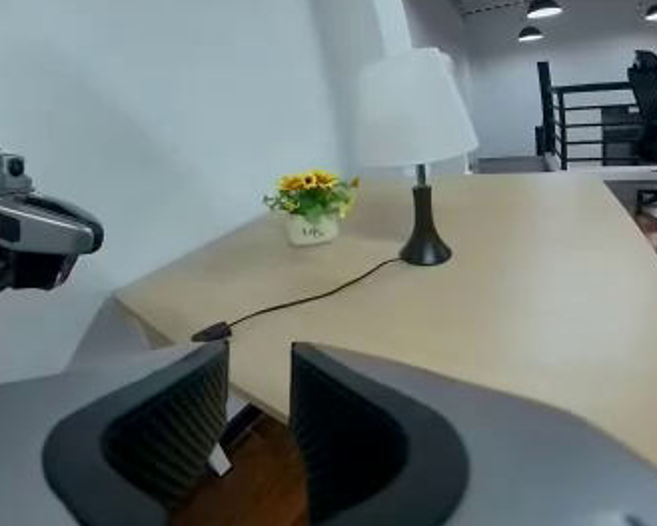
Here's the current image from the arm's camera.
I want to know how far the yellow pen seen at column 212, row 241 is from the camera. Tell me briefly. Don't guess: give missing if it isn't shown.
missing
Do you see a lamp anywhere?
Yes.
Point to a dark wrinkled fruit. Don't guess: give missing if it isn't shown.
missing
